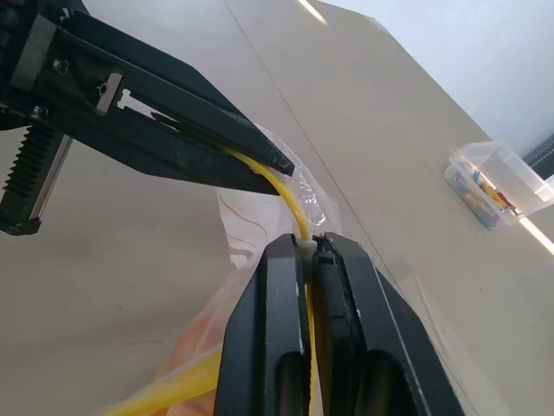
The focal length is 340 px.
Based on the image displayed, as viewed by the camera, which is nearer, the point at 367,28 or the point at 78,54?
the point at 78,54

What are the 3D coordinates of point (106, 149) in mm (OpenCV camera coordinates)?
(-49, -17, 101)

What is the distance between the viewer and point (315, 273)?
0.266 feet

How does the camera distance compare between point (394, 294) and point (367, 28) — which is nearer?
point (394, 294)

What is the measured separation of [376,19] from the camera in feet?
2.456

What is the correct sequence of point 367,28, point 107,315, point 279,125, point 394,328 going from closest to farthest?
point 394,328
point 107,315
point 279,125
point 367,28

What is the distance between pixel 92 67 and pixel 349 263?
86 millimetres

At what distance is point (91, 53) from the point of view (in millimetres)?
92

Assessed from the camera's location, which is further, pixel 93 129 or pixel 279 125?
pixel 279 125

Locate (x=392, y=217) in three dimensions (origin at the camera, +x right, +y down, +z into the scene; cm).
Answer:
(11.2, 0.9, 31.6)

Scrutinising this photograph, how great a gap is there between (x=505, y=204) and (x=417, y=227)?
0.530 feet

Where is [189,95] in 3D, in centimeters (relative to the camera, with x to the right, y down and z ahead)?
(-2.3, -3.1, 9.5)

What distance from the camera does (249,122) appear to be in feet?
0.317

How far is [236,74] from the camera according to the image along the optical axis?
0.345 meters

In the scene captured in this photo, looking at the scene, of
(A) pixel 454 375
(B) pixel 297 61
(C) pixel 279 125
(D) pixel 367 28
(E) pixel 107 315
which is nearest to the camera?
(E) pixel 107 315

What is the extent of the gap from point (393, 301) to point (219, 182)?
58 mm

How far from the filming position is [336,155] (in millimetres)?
335

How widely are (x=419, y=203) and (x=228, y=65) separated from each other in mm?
242

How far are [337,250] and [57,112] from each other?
0.087 metres

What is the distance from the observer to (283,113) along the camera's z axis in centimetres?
33.9

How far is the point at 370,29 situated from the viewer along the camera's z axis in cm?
67.5

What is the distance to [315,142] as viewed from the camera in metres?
0.333

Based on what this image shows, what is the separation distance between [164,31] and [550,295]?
0.477 m
